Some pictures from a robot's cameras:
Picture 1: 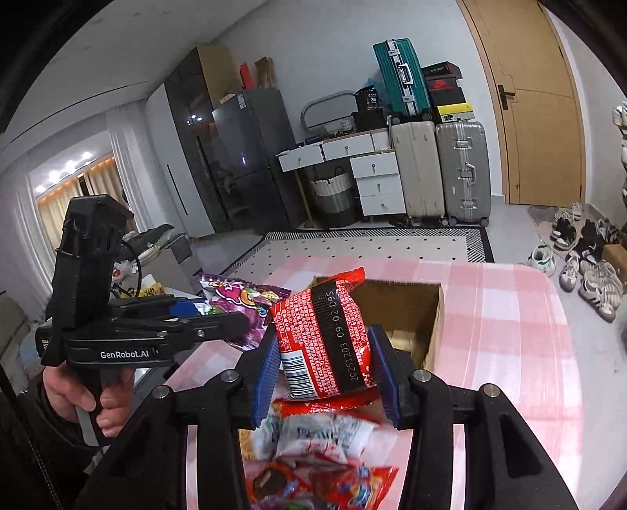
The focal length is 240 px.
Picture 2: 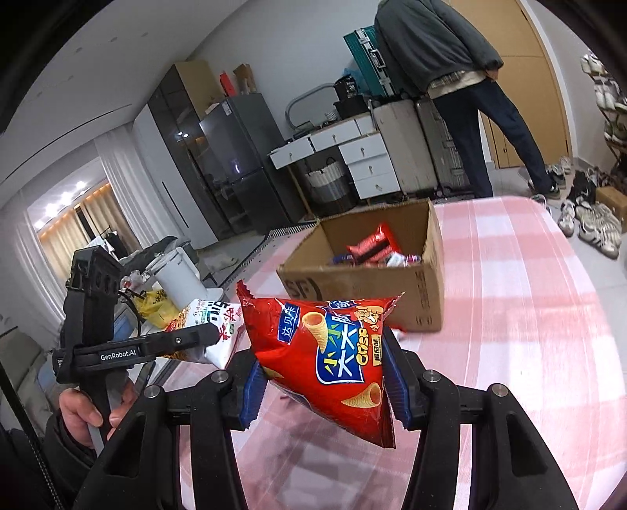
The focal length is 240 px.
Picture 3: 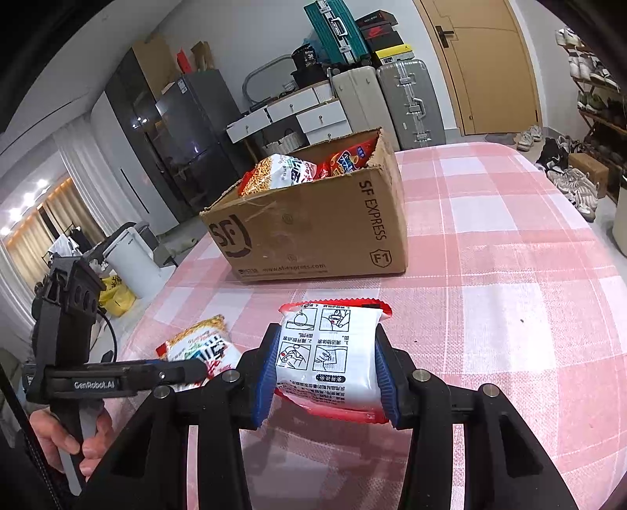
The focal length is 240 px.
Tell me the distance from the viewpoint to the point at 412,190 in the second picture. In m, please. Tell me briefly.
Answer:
1.73m.
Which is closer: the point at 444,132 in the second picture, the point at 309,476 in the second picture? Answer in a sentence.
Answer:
The point at 309,476 in the second picture is the nearer one.
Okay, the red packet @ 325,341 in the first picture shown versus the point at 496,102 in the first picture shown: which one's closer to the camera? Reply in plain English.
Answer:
Looks like the red packet @ 325,341 in the first picture shown.
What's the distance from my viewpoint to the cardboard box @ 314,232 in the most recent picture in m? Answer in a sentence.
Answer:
The camera is 0.20m from the cardboard box @ 314,232 in the most recent picture.
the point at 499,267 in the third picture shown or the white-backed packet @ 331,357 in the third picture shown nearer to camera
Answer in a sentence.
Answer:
The white-backed packet @ 331,357 in the third picture shown is in front.
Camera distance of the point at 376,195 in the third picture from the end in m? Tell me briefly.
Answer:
Close to 1.80m.
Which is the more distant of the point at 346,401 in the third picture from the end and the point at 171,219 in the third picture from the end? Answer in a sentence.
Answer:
It would be the point at 171,219 in the third picture from the end.
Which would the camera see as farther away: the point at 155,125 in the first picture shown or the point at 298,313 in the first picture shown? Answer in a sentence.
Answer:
It's the point at 155,125 in the first picture shown.
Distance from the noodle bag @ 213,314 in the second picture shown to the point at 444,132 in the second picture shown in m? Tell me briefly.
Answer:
roughly 1.75m
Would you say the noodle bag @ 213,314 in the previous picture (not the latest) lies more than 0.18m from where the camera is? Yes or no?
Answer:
Yes.
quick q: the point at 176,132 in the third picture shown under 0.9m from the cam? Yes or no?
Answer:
No.
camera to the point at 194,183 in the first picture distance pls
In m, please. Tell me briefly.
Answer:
2.62m, roughly.
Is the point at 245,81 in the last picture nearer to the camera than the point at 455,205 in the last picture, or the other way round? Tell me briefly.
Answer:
Looks like the point at 455,205 in the last picture.
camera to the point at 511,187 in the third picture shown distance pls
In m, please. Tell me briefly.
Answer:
Approximately 0.23m.
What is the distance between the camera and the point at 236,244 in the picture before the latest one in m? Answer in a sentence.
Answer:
I'd say 2.71m.
